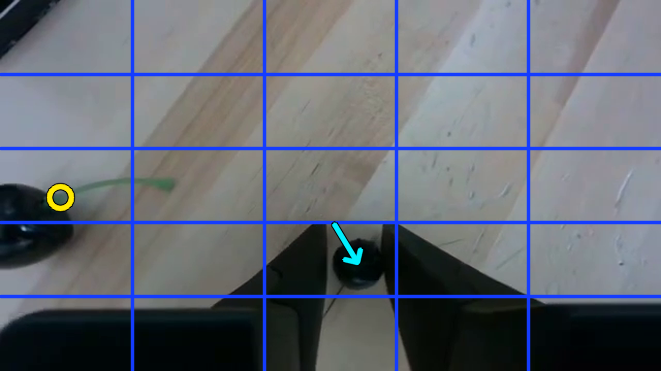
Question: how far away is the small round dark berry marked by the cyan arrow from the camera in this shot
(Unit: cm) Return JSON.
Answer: {"result_cm": 10.1}

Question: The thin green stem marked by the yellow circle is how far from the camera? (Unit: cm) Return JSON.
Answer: {"result_cm": 10.7}

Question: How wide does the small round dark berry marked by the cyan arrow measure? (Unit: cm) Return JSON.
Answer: {"result_cm": 1.5}

